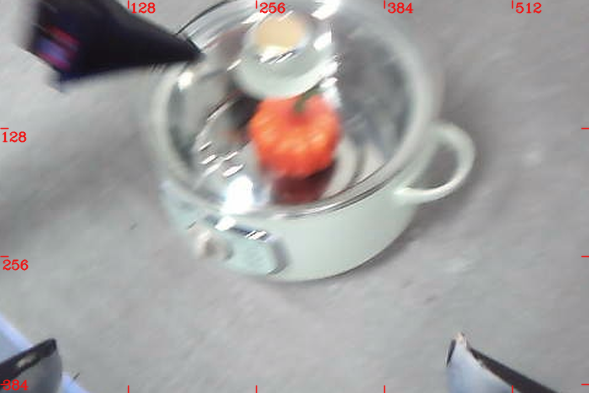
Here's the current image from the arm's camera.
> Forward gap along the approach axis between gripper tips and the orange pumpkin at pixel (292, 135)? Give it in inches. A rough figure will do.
14 inches
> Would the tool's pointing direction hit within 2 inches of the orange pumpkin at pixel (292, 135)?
yes
